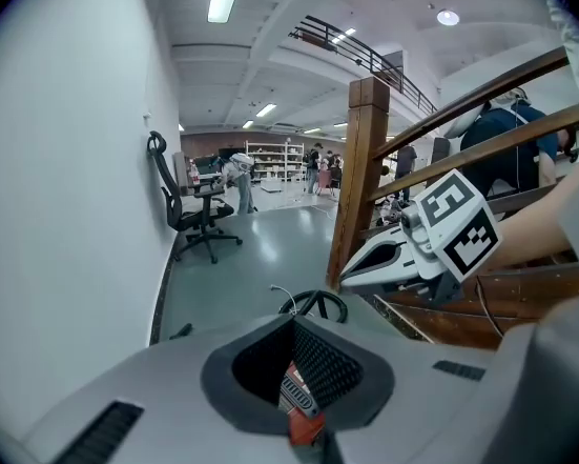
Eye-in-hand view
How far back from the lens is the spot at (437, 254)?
0.4 feet
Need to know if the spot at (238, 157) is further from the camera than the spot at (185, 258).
yes
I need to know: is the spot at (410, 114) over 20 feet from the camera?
no
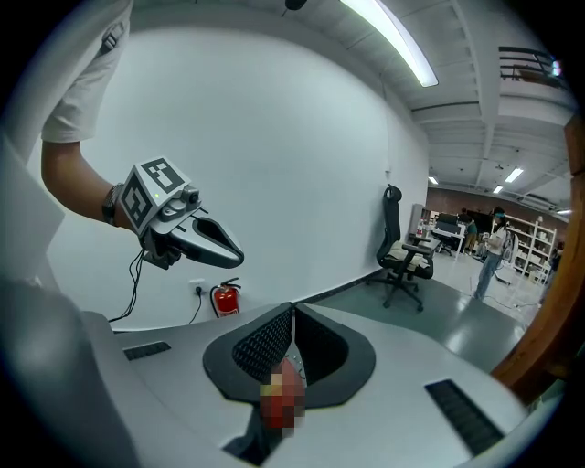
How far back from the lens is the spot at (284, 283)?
3.3 feet
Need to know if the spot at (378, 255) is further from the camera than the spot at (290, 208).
yes
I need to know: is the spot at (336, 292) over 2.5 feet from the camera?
yes
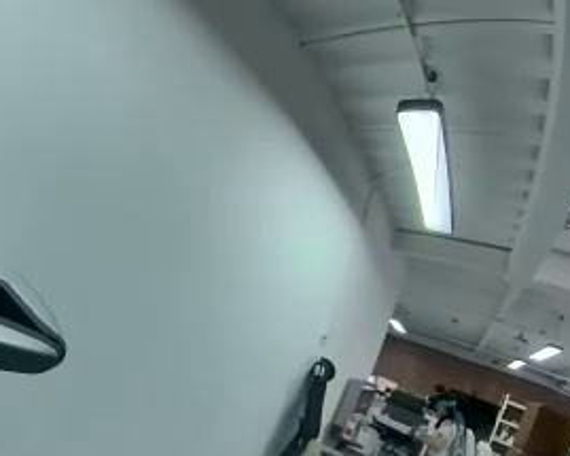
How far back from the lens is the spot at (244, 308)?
4.8 feet
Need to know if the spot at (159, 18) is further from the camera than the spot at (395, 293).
no
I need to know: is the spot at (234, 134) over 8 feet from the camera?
no
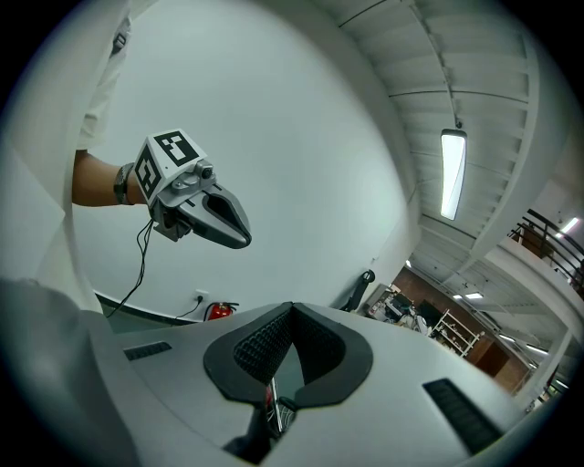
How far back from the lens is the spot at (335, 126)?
2.4 feet
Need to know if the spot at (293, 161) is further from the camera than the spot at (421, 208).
no
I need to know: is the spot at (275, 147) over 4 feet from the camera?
no
